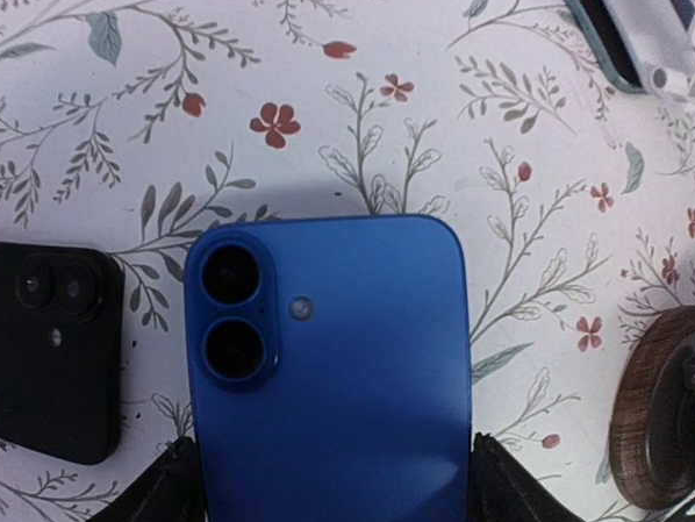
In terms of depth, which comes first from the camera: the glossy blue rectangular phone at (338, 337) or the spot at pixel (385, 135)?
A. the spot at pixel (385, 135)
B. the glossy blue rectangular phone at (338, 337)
B
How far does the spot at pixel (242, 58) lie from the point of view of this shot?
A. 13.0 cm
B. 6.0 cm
A
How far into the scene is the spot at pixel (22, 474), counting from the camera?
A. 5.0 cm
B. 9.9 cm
B
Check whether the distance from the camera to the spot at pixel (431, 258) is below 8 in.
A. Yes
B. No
A
